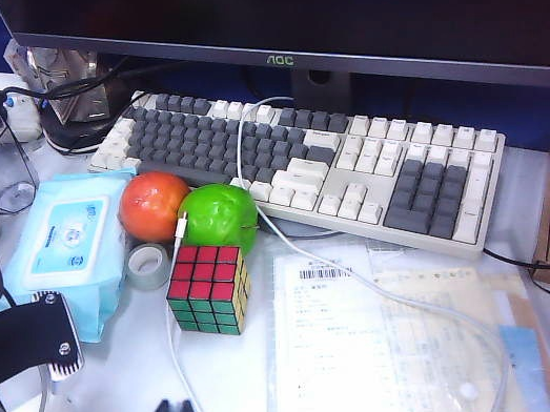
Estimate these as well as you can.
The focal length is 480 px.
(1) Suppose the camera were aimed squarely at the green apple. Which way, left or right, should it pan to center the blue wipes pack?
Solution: left
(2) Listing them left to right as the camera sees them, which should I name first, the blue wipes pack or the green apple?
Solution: the blue wipes pack
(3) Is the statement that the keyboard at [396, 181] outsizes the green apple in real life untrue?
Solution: no
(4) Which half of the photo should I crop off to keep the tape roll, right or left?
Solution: right
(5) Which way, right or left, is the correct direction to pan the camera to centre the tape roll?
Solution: left
